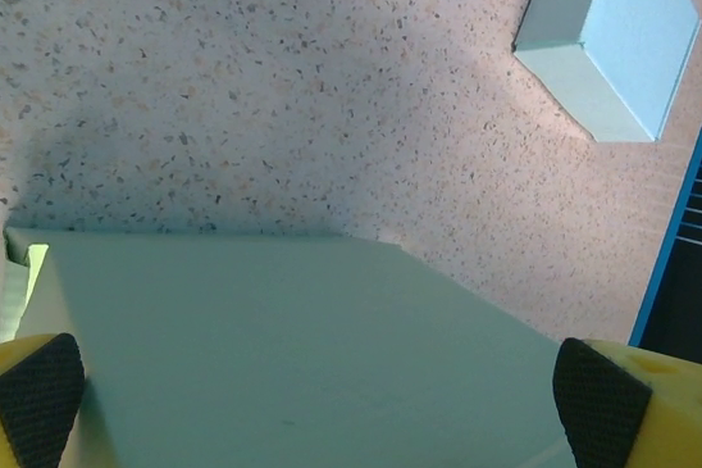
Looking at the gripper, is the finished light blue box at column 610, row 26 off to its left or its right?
right
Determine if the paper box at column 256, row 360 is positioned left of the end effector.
Yes
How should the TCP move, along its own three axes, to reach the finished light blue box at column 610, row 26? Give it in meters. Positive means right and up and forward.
0.171, 0.021, 0.235
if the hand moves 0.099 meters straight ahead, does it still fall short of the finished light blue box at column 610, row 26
Yes
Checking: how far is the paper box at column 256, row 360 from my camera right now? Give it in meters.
0.116
